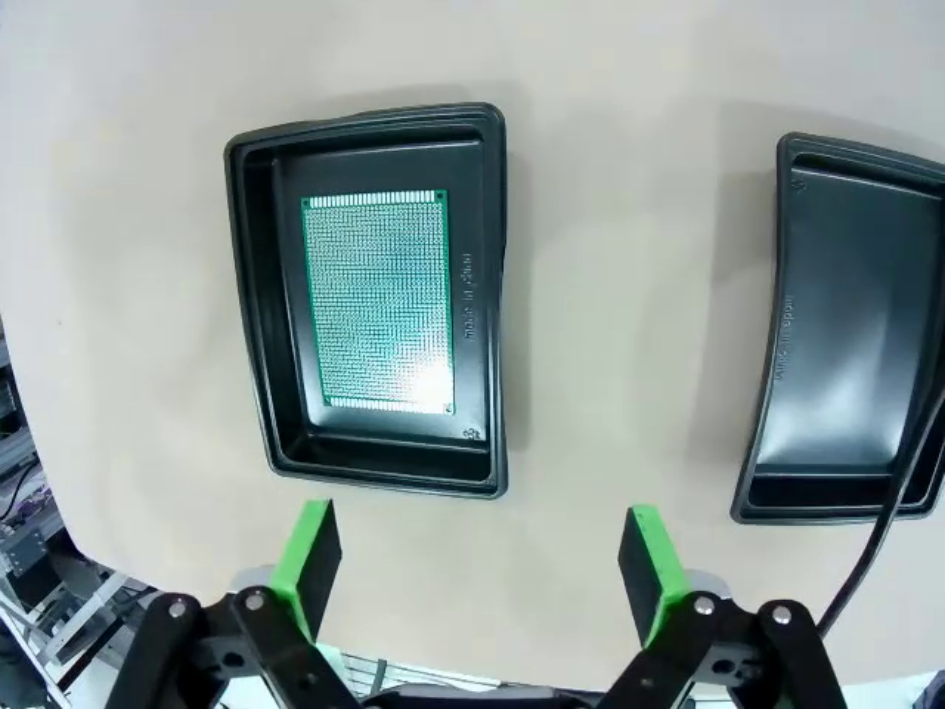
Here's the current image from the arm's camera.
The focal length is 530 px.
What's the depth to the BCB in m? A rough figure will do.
0.27 m or so.
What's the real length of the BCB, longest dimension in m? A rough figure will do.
It measures roughly 0.12 m.
